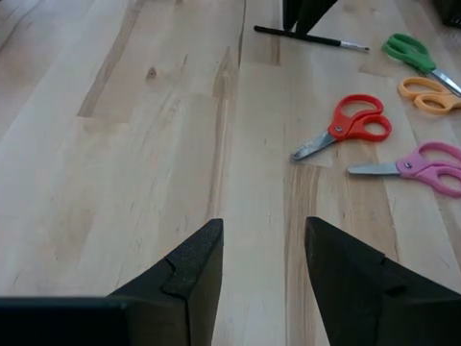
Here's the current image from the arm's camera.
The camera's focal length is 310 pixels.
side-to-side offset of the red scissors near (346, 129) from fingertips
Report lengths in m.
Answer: Laterally, the red scissors near (346, 129) lies away from the gripper tips by 0.087 meters to the right.
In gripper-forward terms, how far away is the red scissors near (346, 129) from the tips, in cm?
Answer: Only counting the approach direction, the red scissors near (346, 129) is forward of the fingertip plane by 17.9 centimeters.
